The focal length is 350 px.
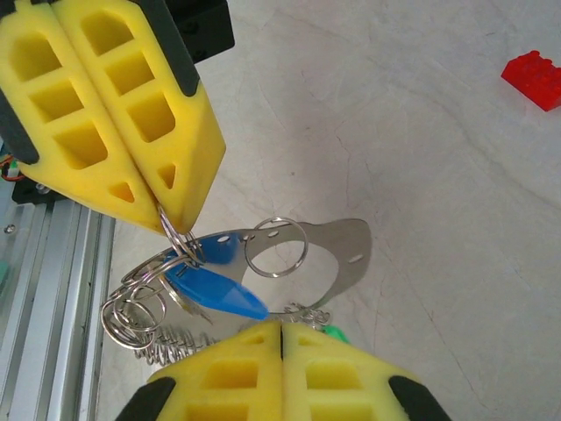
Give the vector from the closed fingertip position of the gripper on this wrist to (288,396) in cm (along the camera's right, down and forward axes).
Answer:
(0.1, -0.4, -3.4)

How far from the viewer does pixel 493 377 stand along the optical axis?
23.4 cm

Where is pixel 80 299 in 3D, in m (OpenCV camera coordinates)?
(-0.168, 0.075, 0.292)

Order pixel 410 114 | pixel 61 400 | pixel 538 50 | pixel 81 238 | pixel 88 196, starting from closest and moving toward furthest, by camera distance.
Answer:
pixel 88 196 < pixel 61 400 < pixel 81 238 < pixel 410 114 < pixel 538 50

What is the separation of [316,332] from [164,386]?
0.121 feet

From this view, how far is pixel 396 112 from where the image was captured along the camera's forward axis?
0.363m

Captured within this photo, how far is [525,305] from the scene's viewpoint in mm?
255

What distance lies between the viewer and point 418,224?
29.6 cm

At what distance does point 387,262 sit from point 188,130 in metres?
0.233

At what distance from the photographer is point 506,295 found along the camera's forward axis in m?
0.260

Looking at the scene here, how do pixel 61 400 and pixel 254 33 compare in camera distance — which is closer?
pixel 61 400

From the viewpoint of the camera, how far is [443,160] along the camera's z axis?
32.7cm

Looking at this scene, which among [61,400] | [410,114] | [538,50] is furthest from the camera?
[538,50]

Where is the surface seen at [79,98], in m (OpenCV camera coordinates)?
(-0.049, -0.028, 0.085)

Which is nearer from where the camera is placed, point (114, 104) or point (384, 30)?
point (114, 104)

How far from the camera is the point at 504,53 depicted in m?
0.393

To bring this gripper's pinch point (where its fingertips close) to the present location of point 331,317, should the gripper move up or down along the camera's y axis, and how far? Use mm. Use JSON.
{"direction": "down", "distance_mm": 46}

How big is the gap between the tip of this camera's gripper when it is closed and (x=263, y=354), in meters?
0.021

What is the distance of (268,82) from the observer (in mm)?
405

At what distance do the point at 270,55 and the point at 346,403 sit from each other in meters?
0.437

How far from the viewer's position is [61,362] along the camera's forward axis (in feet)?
0.874

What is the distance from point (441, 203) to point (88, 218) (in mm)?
329

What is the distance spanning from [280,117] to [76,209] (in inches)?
8.99

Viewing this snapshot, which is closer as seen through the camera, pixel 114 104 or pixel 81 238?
pixel 114 104

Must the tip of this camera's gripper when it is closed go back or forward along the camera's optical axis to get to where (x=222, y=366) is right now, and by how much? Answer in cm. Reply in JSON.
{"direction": "back", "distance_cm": 2.2}

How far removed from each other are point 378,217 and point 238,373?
0.253 m

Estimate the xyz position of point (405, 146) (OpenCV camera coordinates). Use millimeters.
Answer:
(127, -64, 340)
